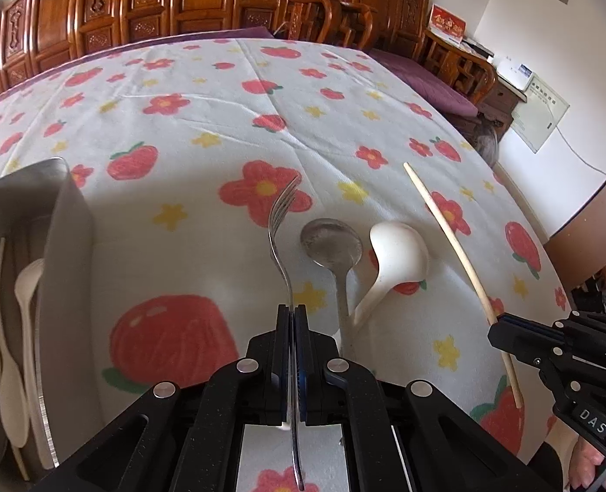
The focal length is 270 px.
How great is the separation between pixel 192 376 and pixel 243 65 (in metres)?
0.418

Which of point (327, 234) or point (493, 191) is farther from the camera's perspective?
point (493, 191)

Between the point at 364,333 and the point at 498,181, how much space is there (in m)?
0.349

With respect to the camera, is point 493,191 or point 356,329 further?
point 493,191

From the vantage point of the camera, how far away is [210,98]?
268 millimetres

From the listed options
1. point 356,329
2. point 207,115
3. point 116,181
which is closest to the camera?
point 356,329

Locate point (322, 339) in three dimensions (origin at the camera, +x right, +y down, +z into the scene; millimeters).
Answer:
(8, 35, 96)

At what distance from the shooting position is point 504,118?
1.129 meters

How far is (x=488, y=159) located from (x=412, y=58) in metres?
0.773

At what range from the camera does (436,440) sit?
4.5cm

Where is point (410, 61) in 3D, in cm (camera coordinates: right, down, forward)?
(55.8, -94.0, 104.3)

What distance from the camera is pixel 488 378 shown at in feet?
0.506

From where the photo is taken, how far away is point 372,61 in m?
0.504

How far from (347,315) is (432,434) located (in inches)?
4.50

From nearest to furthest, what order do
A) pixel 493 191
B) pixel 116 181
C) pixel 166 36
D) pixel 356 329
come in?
pixel 356 329 → pixel 116 181 → pixel 493 191 → pixel 166 36

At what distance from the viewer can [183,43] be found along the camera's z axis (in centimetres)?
38.9

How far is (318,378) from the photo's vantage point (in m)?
0.077

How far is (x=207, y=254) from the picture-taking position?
164 mm

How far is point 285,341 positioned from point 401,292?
116mm

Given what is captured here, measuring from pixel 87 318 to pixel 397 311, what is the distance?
20.1 cm

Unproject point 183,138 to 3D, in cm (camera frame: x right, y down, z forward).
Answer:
(-11.2, -10.2, 22.0)

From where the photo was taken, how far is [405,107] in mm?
369
